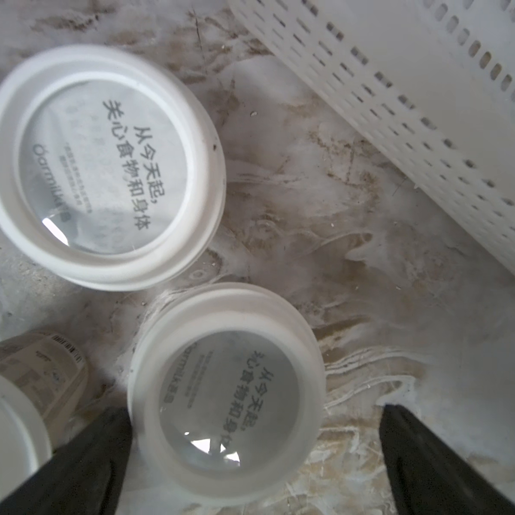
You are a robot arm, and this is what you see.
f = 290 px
Aligning the claw with the white yogurt cup at (104,168) in the tool frame takes 2.0 inches to the left and 2.7 inches up.
The gripper's remaining advance to be level with the white yogurt cup at (104,168) is 1.3 inches.
